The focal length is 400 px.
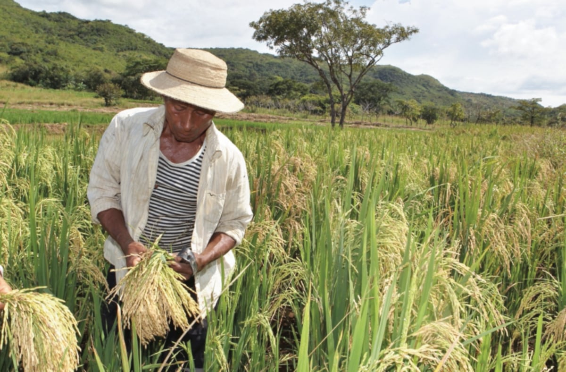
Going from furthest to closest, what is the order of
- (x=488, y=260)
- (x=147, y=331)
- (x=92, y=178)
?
1. (x=488, y=260)
2. (x=92, y=178)
3. (x=147, y=331)

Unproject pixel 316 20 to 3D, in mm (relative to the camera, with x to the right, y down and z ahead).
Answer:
(1739, -8668, 20672)

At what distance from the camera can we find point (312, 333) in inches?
51.6

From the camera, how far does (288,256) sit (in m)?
2.03

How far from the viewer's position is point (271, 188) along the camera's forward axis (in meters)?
2.68

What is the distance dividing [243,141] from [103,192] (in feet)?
8.89

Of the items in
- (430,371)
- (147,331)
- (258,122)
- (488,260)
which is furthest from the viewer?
(258,122)

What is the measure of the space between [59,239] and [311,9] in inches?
844

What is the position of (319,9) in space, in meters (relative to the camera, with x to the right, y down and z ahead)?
(1.94, -9.37, 20.98)

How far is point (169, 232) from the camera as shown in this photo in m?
1.68

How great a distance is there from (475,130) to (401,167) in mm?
12418

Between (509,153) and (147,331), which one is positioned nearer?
(147,331)

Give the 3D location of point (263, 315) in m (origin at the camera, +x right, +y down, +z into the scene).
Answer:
(-0.07, 0.48, 1.46)

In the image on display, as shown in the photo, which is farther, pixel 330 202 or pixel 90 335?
pixel 330 202

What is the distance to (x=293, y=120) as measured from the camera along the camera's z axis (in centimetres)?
3659

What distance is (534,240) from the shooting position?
2.32m

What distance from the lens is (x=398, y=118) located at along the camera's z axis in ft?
174

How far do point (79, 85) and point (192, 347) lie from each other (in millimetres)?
62558

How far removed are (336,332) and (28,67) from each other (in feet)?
214

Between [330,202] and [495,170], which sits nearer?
[330,202]

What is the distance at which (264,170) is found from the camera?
2.71 metres

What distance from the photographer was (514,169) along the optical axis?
13.0 ft

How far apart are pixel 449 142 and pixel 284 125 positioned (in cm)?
1046
